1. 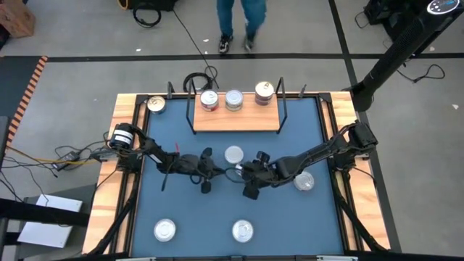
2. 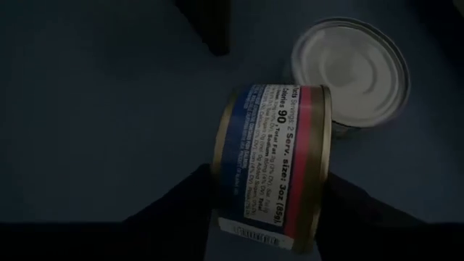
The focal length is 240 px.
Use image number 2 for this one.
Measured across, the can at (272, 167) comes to 4 cm.
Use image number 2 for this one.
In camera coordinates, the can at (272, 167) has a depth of 8 cm.
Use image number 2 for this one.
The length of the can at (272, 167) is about 6 cm.
